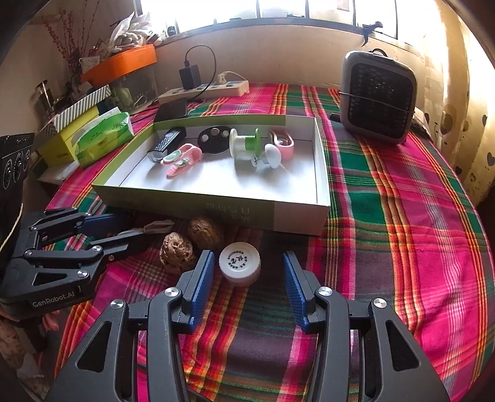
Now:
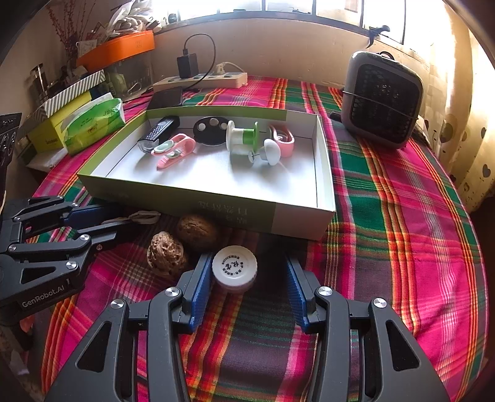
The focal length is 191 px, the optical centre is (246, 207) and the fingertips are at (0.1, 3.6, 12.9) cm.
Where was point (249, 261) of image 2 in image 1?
[253, 255]
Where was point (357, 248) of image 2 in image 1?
[357, 241]
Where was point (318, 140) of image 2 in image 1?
[316, 141]
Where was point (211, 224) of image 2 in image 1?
[217, 224]
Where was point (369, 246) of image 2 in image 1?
[369, 239]
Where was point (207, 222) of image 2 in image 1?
[213, 223]
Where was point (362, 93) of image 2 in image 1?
[357, 93]
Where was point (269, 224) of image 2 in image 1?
[271, 221]
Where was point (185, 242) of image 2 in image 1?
[194, 241]
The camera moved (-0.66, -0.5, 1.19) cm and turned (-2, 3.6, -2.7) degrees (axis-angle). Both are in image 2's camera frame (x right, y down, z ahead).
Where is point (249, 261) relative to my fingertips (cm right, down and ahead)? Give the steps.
Same point in image 1: (253, 255)
Lens distortion: small
Without the rotation = (253, 255) rotated by (2, -3.6, 2.7) degrees = (239, 248)
Disparity in y = 248 - 261 = -13 px
Pixels from centre = 248 - 207 = 41 px
Depth = (focal length * move down - pixels from centre * move ahead) / disparity = (191 * (-0.5) - 41 * 1.19) / (-13) = (-95.5 - 48.79) / (-13) = -144.29 / (-13) = 11.1 cm
Right of the camera = (x - centre x) * depth / focal length = (249 - 246) * 11.1 / 191 = 0.2 cm
Down from the camera = (y - centre y) * depth / focal length = (261 - 207) * 11.1 / 191 = 3.1 cm
From the fingertips = (right, down, depth) - fingertips = (0.2, 3.1, 11.1) - (0.1, 3.6, 12.9) = (0.1, -0.5, -1.8) cm
Would the fingertips close on that exact spot? yes
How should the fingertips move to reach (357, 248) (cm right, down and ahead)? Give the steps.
Same point in image 1: (357, 241)
Lens distortion: significant, but it mostly cancels in the depth
Without the rotation = (357, 241) rotated by (2, -3.6, 2.7) degrees = (339, 238)
Disparity in x = 339 - 357 = -18 px
Pixels from centre = 339 - 246 = 93 px
Depth = (focal length * move right - pixels from centre * move ahead) / disparity = (191 * (-0.66) - 93 * 1.19) / (-18) = (-126.06 - 110.67) / (-18) = -236.73 / (-18) = 13.2 cm
Right of the camera: about 8.9 cm
Down from the camera: about 3.3 cm
From the fingertips = (right, down, depth) - fingertips = (8.9, 3.3, 13.2) - (0.1, 3.6, 12.9) = (8.8, -0.3, 0.3) cm
Would the fingertips close on that exact spot? no
